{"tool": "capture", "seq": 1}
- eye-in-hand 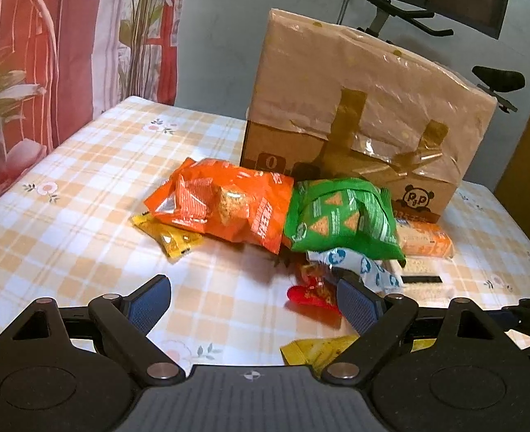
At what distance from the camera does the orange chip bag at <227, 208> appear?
About 27.6 centimeters
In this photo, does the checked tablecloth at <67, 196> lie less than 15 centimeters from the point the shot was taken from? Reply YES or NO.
NO
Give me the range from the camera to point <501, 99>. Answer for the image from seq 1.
About 88.1 centimeters
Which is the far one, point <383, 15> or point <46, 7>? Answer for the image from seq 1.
Point <383, 15>
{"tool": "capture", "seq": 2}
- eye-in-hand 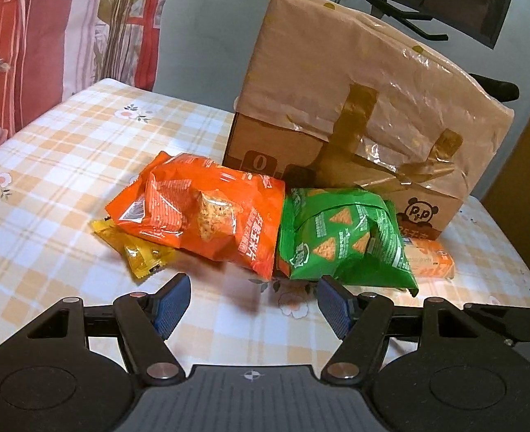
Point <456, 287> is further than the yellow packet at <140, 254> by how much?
About 10.8 centimeters
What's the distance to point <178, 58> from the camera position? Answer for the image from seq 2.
About 105.9 centimeters
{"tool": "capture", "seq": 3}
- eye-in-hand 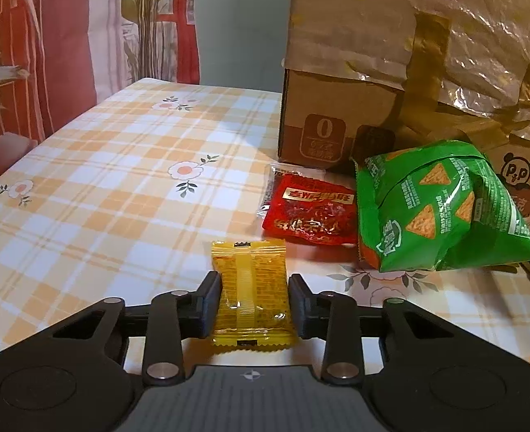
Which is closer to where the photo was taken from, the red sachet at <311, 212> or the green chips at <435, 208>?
The green chips
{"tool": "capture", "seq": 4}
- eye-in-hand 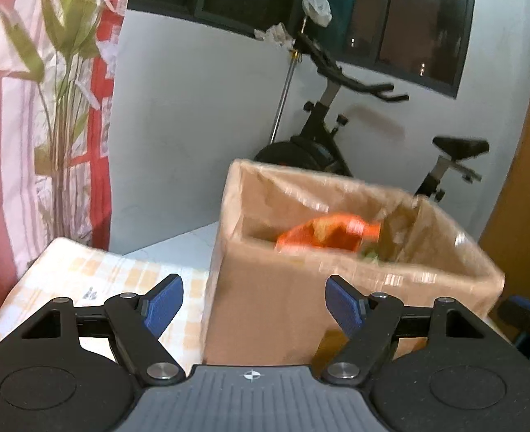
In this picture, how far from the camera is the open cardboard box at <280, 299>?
About 22.2 centimeters
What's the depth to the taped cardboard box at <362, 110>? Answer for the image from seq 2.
About 27.3 centimeters
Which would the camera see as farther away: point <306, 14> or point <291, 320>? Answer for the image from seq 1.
Point <306, 14>
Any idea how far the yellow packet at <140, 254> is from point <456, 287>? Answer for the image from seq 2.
About 36.4 centimeters
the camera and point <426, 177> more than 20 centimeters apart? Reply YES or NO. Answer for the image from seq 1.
YES
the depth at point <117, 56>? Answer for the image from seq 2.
About 55.5 centimeters
